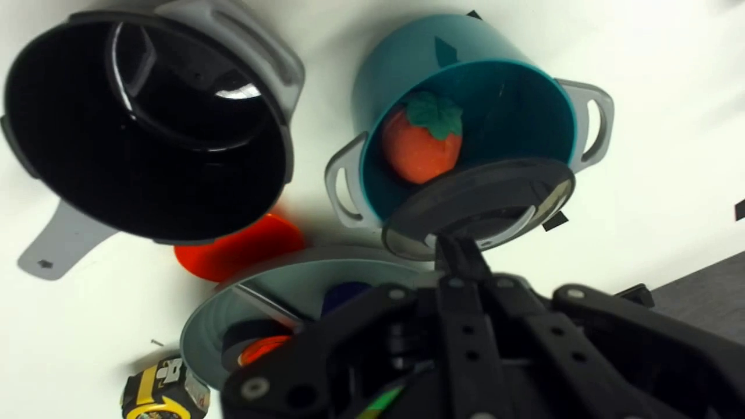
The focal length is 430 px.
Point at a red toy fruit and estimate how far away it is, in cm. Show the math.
Position in the image: (422, 125)
Edges: (382, 137), (461, 137)
Size in the image = 461 - 382 = 79 px
True size ≈ 4.8 cm
Distance = focal length · true size / size in the image = 430 · 4.8 / 79 = 26.1 cm
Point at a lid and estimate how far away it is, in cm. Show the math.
Position in the image: (492, 199)
Edges: (383, 227), (573, 189)
Size in the image = √((573 - 383)² + (227 - 189)²) = 194 px
True size ≈ 10.5 cm
Distance = focal length · true size / size in the image = 430 · 10.5 / 194 = 23.3 cm
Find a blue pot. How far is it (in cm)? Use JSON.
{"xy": [446, 56], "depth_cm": 19.9}
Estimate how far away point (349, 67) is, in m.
0.261
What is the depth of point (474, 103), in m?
0.280
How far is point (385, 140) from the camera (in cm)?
25.6
